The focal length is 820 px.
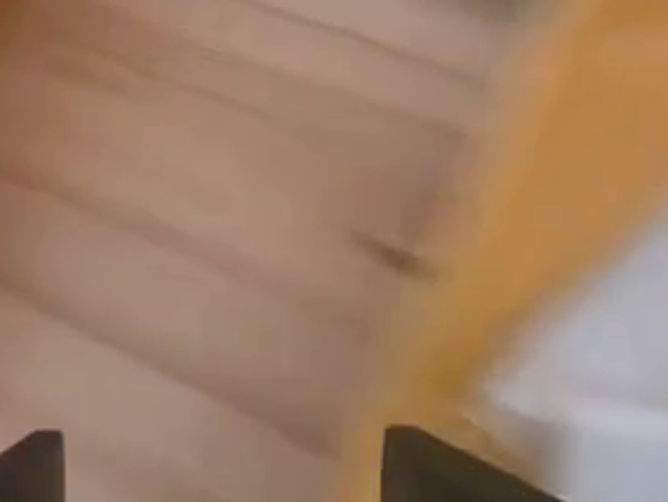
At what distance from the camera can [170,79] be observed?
21.5cm

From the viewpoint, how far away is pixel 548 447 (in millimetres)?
197

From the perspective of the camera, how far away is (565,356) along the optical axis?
0.202m

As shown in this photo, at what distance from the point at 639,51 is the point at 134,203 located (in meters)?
0.125

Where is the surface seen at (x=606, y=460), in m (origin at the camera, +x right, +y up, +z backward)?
(0.060, -0.048, -0.198)

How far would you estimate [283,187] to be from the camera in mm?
210

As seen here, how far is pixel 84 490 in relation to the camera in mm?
194

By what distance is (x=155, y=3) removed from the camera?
218 mm

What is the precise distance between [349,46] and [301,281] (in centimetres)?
6.1

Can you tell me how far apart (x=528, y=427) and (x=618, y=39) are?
0.093 m

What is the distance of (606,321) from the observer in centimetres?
20.4

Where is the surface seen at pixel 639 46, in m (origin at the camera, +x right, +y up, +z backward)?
(0.069, 0.047, -0.215)

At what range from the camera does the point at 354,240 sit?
0.681 feet

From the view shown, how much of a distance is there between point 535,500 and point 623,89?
0.491ft

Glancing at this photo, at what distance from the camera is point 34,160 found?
0.687 ft

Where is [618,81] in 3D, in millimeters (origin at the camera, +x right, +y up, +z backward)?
(65, 39, -215)

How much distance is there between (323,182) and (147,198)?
4.5 centimetres

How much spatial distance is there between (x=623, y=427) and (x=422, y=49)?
0.333 feet
